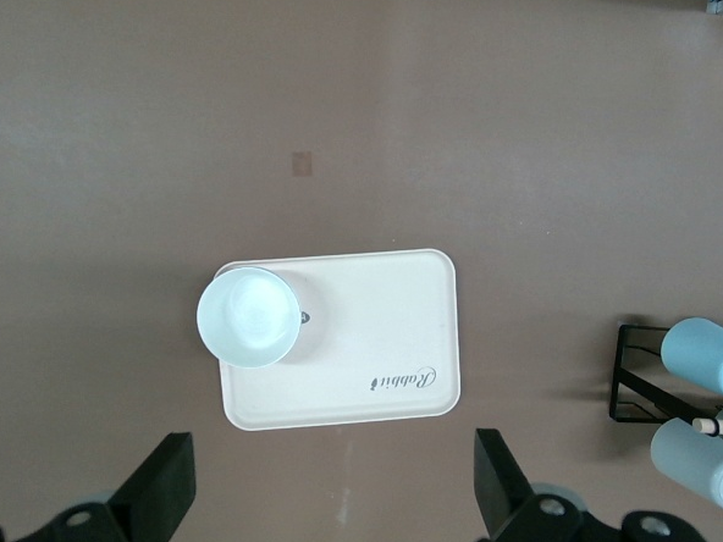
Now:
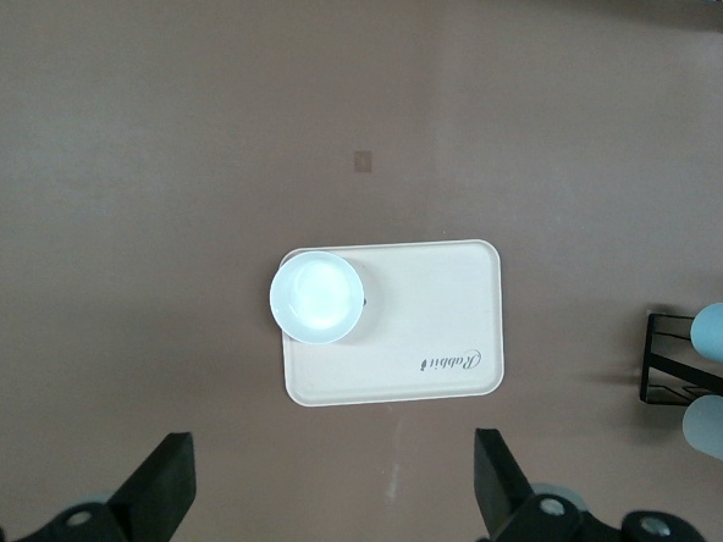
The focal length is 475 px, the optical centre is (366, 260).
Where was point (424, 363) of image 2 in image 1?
[374, 382]
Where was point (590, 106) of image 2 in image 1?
[555, 98]
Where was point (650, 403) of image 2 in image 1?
[619, 421]
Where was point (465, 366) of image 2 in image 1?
[419, 385]
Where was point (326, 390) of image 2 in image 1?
[269, 412]
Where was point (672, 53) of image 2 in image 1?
[648, 35]
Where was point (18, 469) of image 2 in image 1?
out of view
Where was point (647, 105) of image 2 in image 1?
[620, 95]
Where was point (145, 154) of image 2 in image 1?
[60, 160]
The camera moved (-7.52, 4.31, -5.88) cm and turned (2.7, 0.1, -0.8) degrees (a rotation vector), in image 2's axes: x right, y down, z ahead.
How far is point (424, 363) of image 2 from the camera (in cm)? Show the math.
Match in image 1: (374, 382)
Lens distortion: small
With the camera's turn undone = (374, 382) rotated by (-2.7, -0.1, 0.8) degrees = (371, 406)
Shift in x = 371 - 424 = -53 px
Pixels from centre = 371 - 366 = 5 px
Depth = (focal length * move right - pixels from centre * move ahead) / shift = (475 * (-7.52) - 5 * (-5.88)) / (-53) = (-3572 - (-29.4)) / (-53) = -3542.6 / (-53) = 66.8 cm
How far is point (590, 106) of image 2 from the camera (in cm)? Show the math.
Match in image 1: (555, 98)
Lens distortion: small
With the camera's turn undone = (555, 98) rotated by (-2.7, -0.1, 0.8) degrees = (553, 125)
Shift in x = 553 - 590 = -37 px
Pixels from centre = 553 - 366 = 187 px
Depth = (focal length * move right - pixels from centre * move ahead) / shift = (475 * (-7.52) - 187 * (-5.88)) / (-37) = (-3572 - (-1099.56)) / (-37) = -2472.44 / (-37) = 66.8 cm
